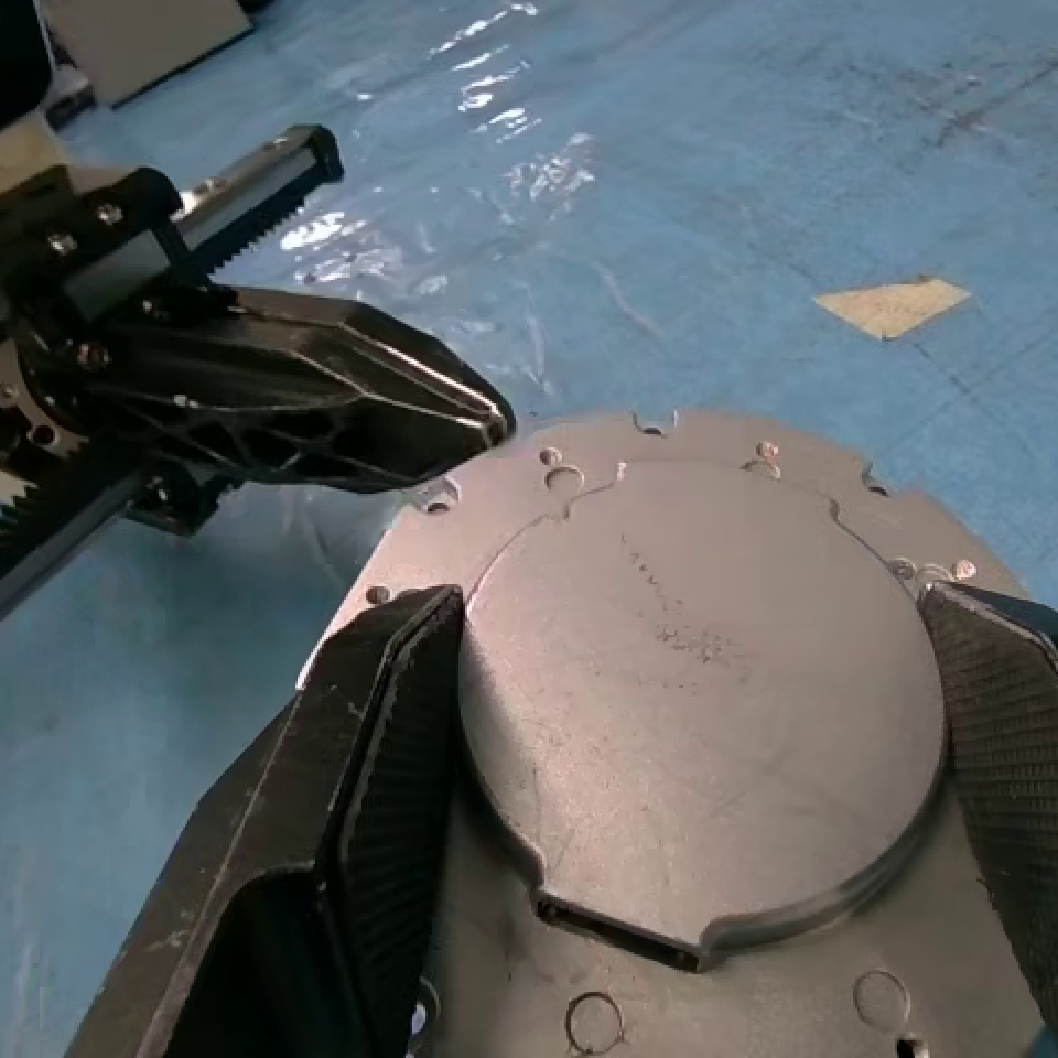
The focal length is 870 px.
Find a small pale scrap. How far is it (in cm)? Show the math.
Pixel: (884, 309)
Edges: (842, 319), (968, 296)
Size in pixels = sqrt((968 - 842)^2 + (319 - 296)^2) = 128 px
Real size ≈ 2.9 cm
Distance from the camera = focal length * real size / size in pixels = 870 * 2.9 / 128 = 19.7 cm
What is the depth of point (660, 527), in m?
0.11
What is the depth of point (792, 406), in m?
0.20
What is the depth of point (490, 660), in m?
0.10
